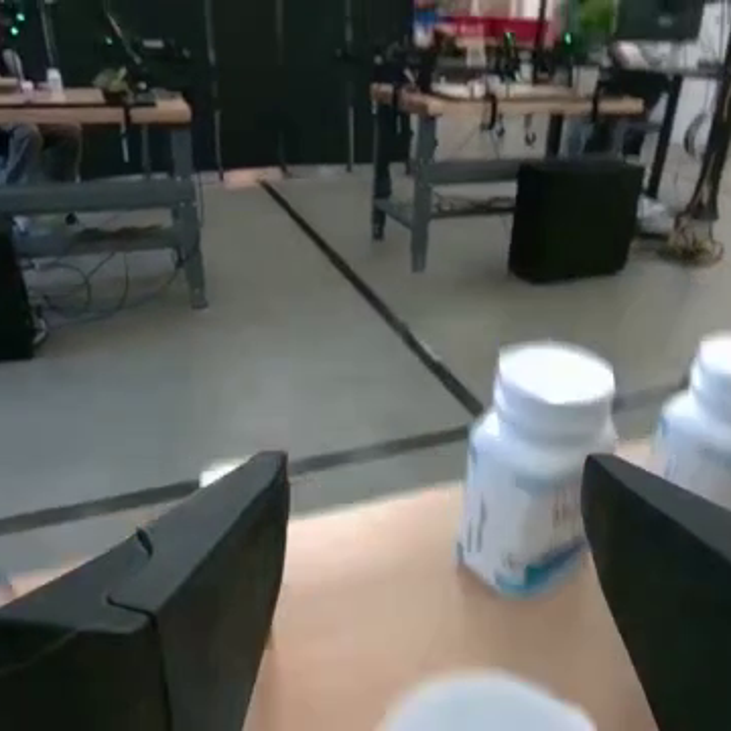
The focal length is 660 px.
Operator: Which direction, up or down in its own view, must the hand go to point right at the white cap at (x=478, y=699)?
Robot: Move the hand down.
